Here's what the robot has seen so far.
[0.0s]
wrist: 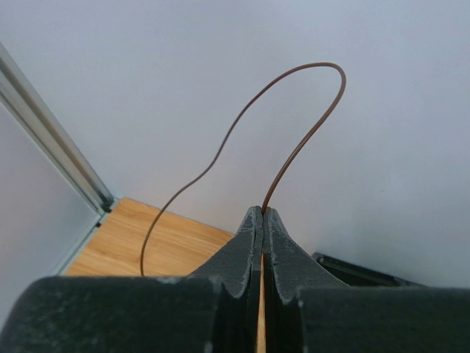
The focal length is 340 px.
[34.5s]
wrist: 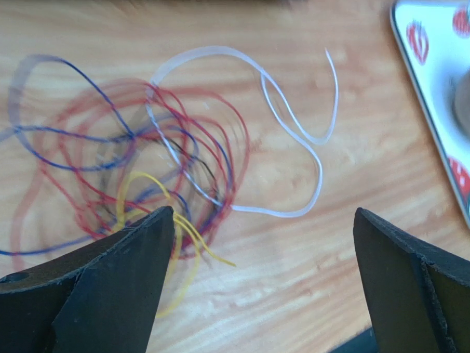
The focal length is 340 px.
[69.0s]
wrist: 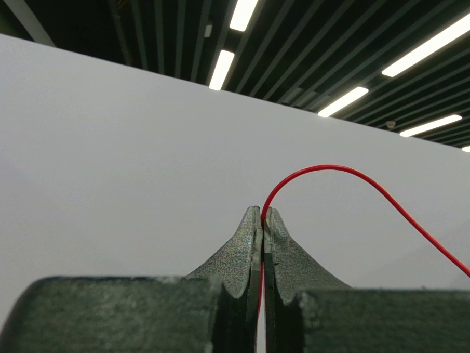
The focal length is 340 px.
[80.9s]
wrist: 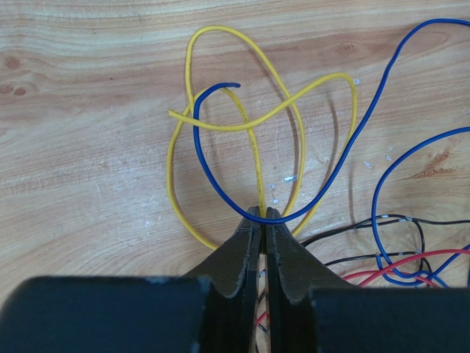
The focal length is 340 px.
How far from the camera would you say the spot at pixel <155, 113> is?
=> 14.9 cm.
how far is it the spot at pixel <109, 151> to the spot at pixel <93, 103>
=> 2.1 cm.
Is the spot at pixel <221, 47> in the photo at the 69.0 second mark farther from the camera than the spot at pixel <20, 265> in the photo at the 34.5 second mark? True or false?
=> True.
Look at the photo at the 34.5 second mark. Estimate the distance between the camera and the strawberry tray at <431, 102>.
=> 43.5 cm.
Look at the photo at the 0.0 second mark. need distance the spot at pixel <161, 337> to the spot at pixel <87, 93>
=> 41.8 cm.
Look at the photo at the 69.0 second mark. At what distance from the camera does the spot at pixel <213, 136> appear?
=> 52.8 cm.
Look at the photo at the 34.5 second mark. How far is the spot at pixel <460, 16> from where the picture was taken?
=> 52.4 cm.
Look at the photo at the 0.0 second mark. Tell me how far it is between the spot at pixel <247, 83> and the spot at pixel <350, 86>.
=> 8.6 cm.
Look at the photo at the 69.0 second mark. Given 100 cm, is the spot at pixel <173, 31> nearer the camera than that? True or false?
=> False.
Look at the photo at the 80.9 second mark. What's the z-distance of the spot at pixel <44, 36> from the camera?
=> 14.1 cm.
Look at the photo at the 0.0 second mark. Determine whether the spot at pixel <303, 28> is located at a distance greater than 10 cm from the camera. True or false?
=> True.
